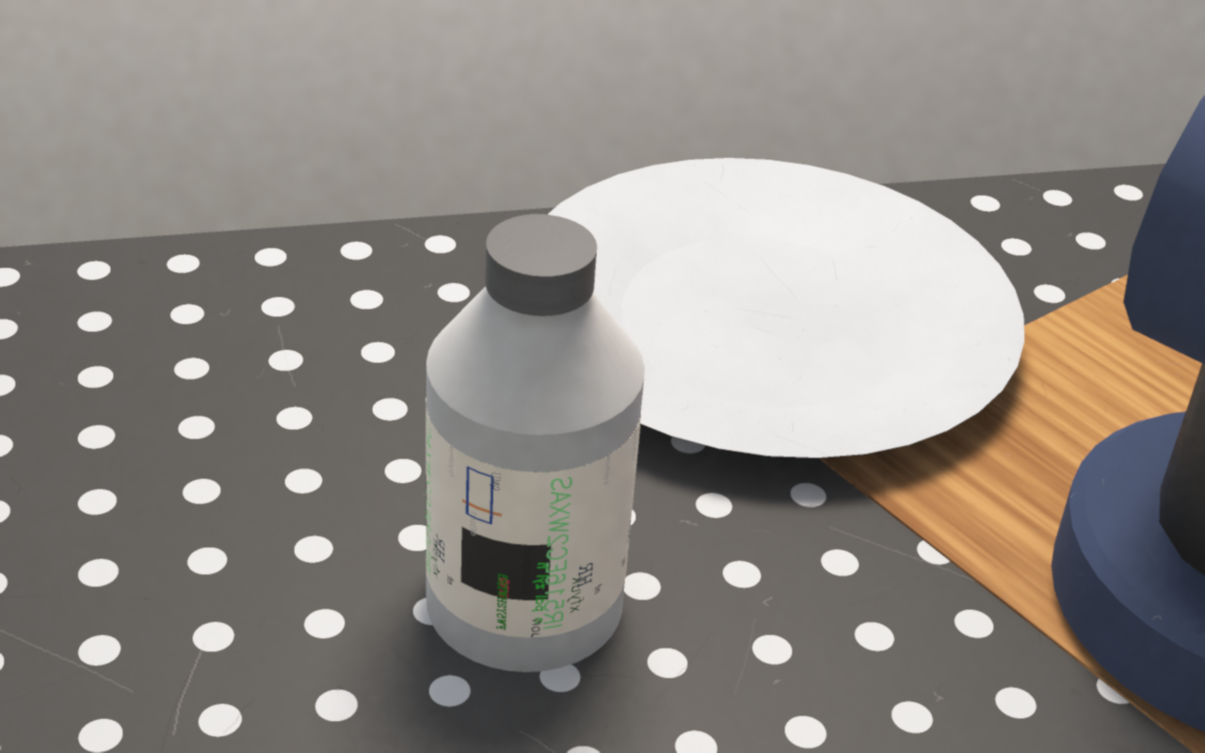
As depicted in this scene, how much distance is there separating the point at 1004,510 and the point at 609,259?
7.30 inches

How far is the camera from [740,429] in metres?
0.621

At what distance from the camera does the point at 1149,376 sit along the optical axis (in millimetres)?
681

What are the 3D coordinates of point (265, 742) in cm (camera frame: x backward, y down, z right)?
(-51.9, 10.5, -9.7)

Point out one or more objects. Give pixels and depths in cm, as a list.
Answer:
- plate (797, 306): 69.6 cm

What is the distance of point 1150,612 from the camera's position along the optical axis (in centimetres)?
53.3

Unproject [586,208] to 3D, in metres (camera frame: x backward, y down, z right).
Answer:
(-0.722, -0.067, -0.006)

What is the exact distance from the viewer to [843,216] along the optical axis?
0.736m

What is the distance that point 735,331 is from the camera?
681mm

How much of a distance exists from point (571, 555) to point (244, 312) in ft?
0.712

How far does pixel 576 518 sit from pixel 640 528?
0.091 meters

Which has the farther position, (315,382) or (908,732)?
(315,382)

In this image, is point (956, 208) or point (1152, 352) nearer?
point (1152, 352)

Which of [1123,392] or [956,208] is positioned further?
[956,208]

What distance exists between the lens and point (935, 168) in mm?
1150

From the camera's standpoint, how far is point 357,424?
0.633 meters

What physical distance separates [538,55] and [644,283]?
369mm

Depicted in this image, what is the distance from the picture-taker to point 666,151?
3.595 feet
